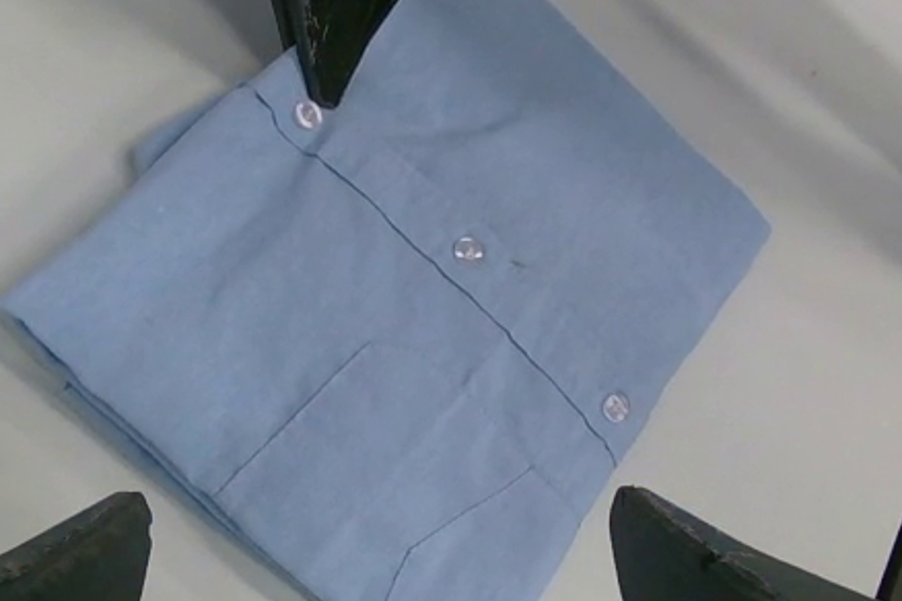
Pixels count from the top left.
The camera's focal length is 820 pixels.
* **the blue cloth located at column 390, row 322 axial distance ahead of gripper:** 0.14 m.
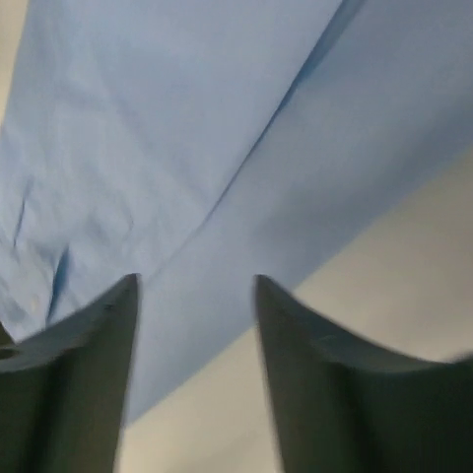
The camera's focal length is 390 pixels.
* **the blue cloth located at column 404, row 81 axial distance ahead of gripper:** 0.07 m.
